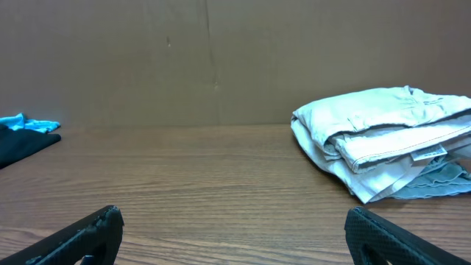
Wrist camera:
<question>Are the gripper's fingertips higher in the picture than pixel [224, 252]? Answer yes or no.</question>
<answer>yes</answer>
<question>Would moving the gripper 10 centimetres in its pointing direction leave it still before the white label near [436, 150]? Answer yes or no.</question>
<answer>yes</answer>
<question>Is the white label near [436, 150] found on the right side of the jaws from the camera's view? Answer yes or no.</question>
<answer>yes</answer>
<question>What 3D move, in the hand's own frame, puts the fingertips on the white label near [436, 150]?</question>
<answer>right: 26.8 centimetres, down: 8.2 centimetres, forward: 20.5 centimetres</answer>
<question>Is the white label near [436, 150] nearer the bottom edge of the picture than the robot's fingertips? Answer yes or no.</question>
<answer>no</answer>
